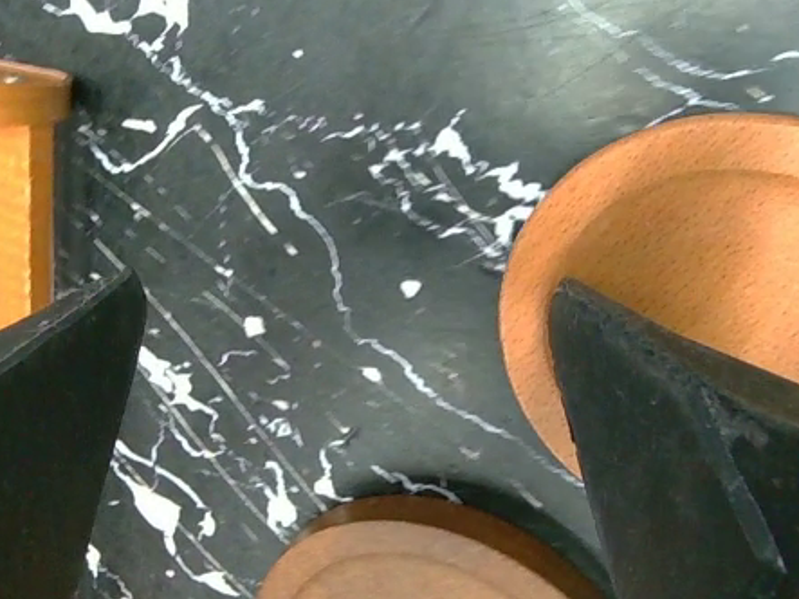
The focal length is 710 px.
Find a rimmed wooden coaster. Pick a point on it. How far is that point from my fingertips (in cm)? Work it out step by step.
Where the fingertips would meet: pixel (342, 296), depth ≈ 14.9 cm
Rimmed wooden coaster: pixel (390, 563), depth ≈ 17.9 cm
Forward = object depth − fingertip depth = 17.9 − 14.9 = 3.0 cm
Right of the fingertips ≈ 1.2 cm
Down from the fingertips ≈ 7.2 cm
Distance = √(forward² + right² + down²) = √(3.0² + 1.2² + 7.2²) = 7.9 cm
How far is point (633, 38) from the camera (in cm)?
14.2
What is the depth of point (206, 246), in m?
0.197
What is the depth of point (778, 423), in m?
0.073
